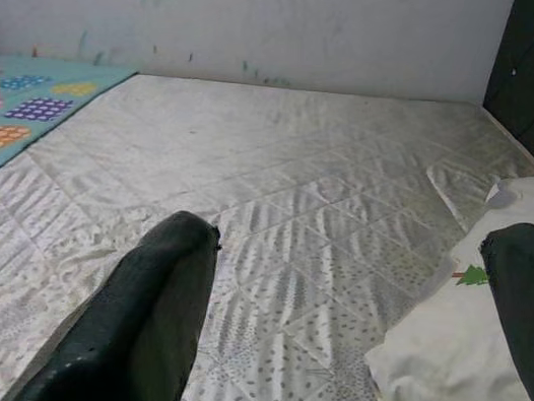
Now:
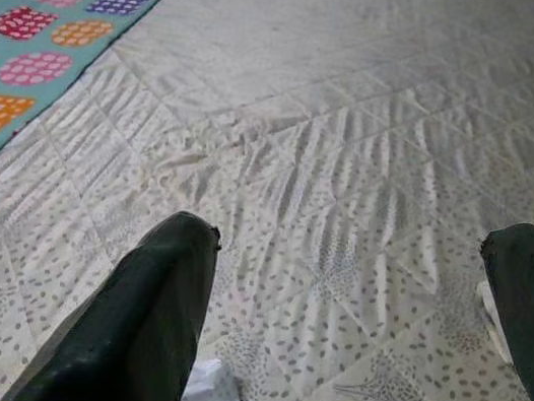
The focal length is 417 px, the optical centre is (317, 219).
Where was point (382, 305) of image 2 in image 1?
[277, 382]
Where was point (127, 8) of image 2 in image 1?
[48, 115]
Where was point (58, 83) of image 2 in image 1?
out of view
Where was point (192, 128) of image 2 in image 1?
[102, 224]
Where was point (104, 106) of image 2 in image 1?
[10, 206]
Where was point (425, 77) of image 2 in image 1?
[327, 172]
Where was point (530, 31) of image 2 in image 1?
[416, 132]
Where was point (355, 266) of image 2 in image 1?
[254, 347]
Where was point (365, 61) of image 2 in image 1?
[274, 159]
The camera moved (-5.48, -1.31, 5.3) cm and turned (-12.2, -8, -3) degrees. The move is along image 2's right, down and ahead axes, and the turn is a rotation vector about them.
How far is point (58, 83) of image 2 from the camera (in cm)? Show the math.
Same point in image 1: out of view, so can't triangulate
Depth: about 76.5 cm
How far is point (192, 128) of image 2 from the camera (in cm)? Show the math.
Same point in image 1: (102, 224)
Lens distortion: small
With the camera's turn undone = (102, 224) rotated by (12.2, 8, 3) degrees = (170, 127)
Parallax in x = 170 - 192 = -22 px
Pixels from centre = 170 - 317 = -147 px
Depth = (focal length * move right - pixels from centre * move ahead) / parallax = (417 * (-5.48) - (-147) * 5.3) / (-22) = (-2285.16 - (-779.1)) / (-22) = -1506.06 / (-22) = 68.5 cm
